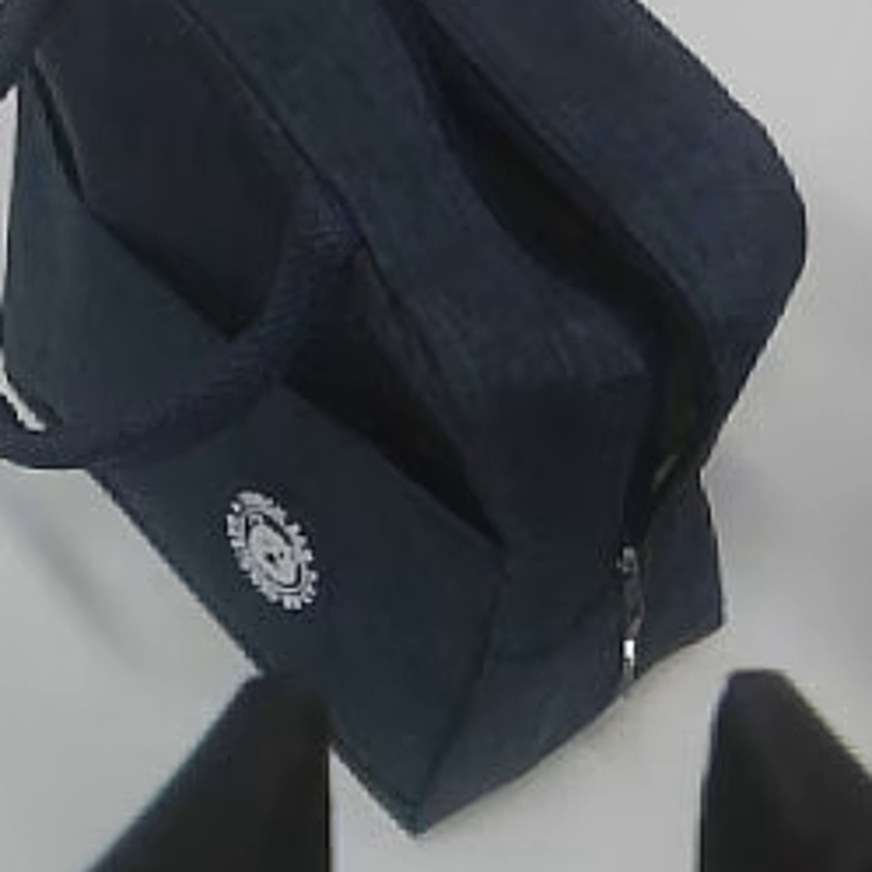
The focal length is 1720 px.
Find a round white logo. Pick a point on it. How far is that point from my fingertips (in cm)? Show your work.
Where the fingertips would meet: pixel (515, 795), depth ~ 12.0 cm
Round white logo: pixel (267, 541), depth ~ 44.2 cm
Forward = object depth - fingertip depth = 44.2 - 12.0 = 32.2 cm
Right of the fingertips ~ -5.8 cm
Down from the fingertips ~ 1.9 cm
Total distance = sqrt(forward**2 + right**2 + down**2) = sqrt(32.2**2 + (-5.8)**2 + 1.9**2) = 32.8 cm
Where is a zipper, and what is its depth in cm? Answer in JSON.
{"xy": [520, 173], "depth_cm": 38.6}
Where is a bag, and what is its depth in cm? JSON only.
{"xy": [407, 257], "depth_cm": 35.7}
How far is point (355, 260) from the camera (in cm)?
35.8
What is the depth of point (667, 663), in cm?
51.3
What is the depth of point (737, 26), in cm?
72.6
